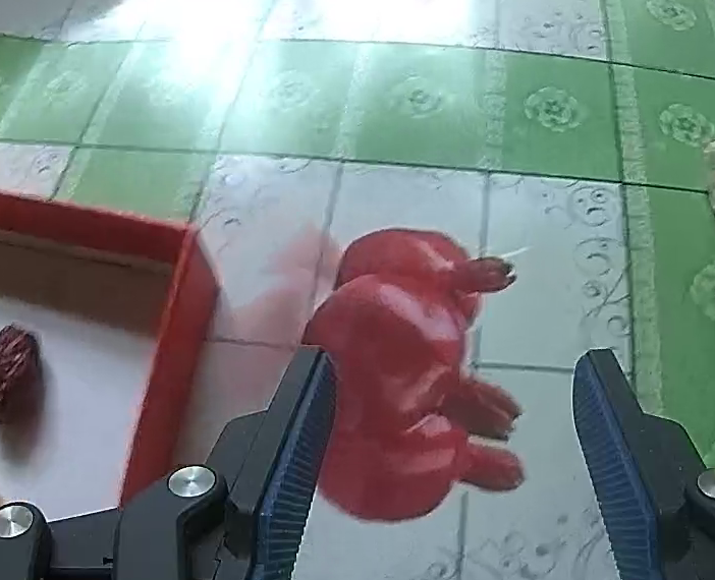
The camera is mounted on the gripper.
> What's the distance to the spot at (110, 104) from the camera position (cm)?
It's roughly 23.6 centimeters from the lens.
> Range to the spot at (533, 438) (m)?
I'd say 0.165 meters.
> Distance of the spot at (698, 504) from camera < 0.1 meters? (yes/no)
Yes.
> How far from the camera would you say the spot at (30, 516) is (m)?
Approximately 0.078 meters.
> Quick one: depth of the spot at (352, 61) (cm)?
It's about 23.3 centimeters away.
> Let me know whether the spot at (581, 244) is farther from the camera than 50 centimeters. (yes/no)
No.
